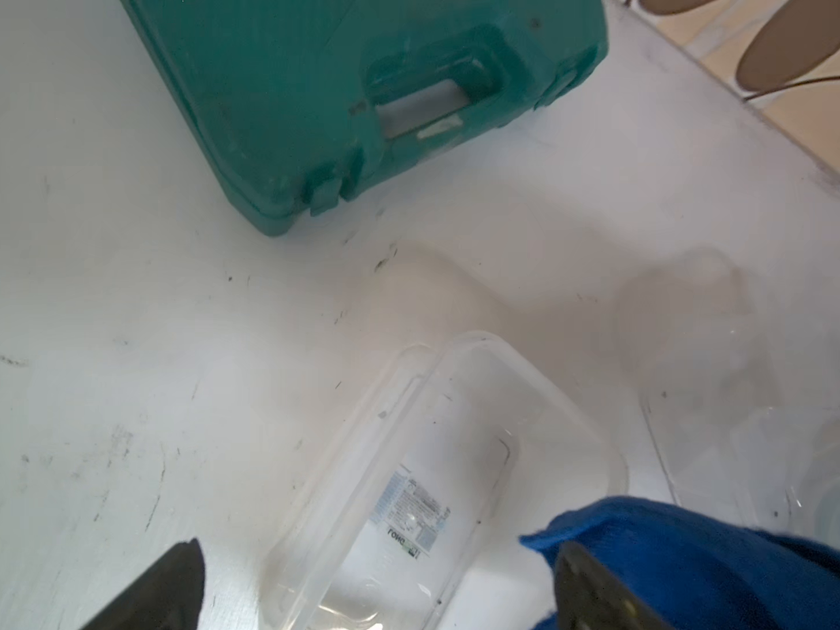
Measured against the claw, the deep lunch box @ x=533, y=383 lies right.
The distance from the camera to the label @ x=410, y=514 comes out to 22.4 cm.
Lining my fingers up with the label @ x=410, y=514 takes a sideways move of 1.9 cm right.
